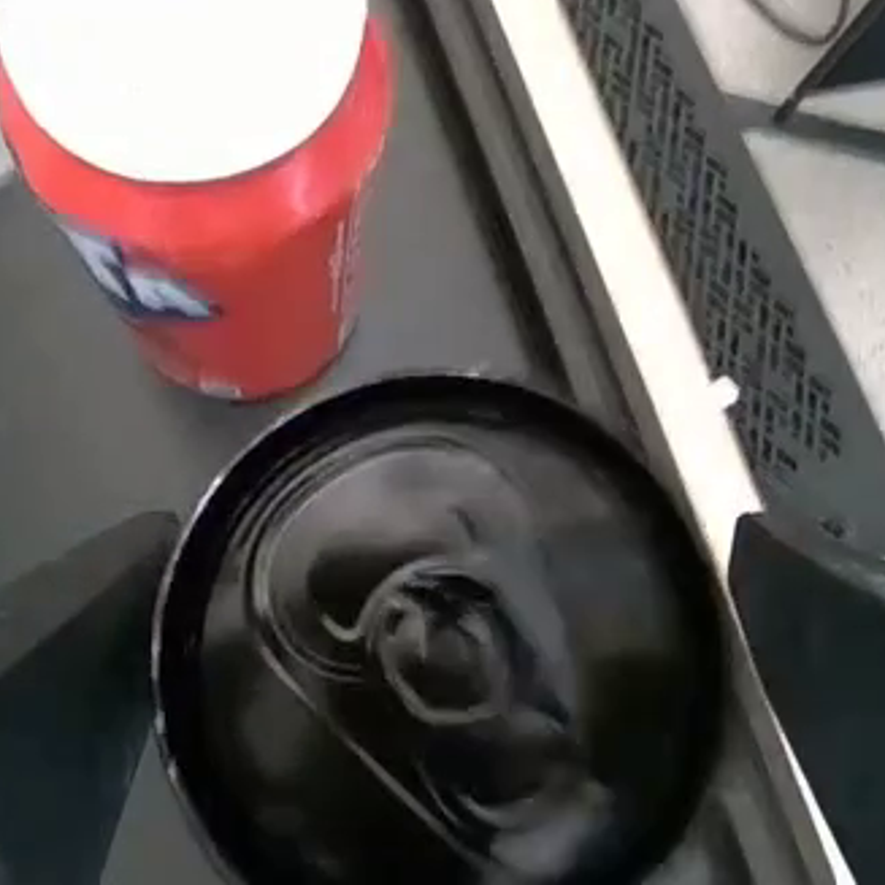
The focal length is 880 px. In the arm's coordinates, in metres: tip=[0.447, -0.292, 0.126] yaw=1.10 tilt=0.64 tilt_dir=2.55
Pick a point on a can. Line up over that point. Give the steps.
Can: pixel (188, 31)
Where the gripper would land: (458, 551)
Offset right in the picture ≈ -0.038 m
Offset up in the picture ≈ 0.074 m
Picture right, in the arm's axes = (cos(yaw), sin(yaw)) = (cos(1.10), sin(1.10)) = (0.454, 0.891)
Picture up, in the arm's axes = (-sin(yaw), cos(yaw)) = (-0.891, 0.454)
Move = offset right × picture right + offset up × picture up = -0.038 × (0.454, 0.891) + 0.074 × (-0.891, 0.454) = (-0.083, 0.000) m
Goal = tip + move = (0.447, -0.292) + (-0.083, 0.000) = (0.364, -0.292) m
Length of the move = √((-0.083)² + 0.000²) = 0.083 m
Lined up already (within 0.02 m)? 0.083 ≥ 0.02, so no
